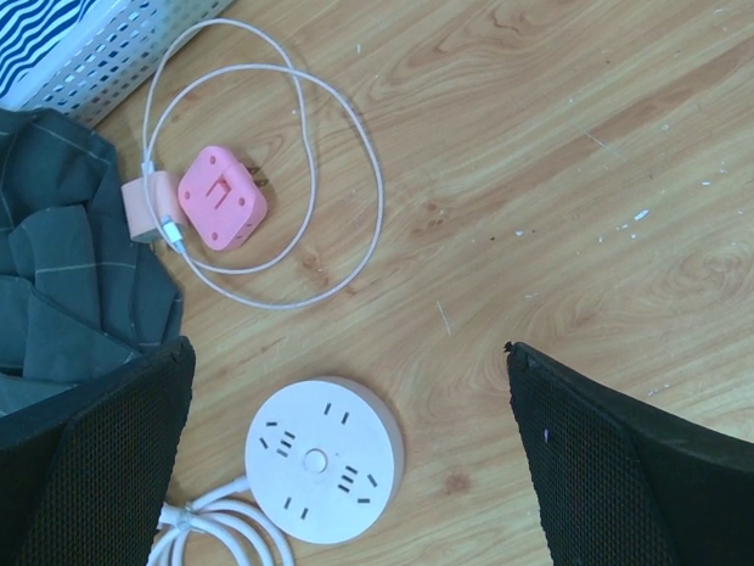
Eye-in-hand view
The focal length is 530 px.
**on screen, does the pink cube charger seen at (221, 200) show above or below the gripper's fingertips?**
The pink cube charger seen at (221, 200) appears above the gripper's fingertips in the picture.

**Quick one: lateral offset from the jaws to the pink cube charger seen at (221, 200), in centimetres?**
From here, 9.4 cm to the left.

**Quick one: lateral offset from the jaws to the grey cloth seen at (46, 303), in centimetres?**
From here, 20.0 cm to the left.

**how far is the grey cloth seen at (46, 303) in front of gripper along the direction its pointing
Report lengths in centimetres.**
Around 12.1 cm to go.

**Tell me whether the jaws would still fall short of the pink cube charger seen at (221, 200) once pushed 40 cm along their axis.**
No.

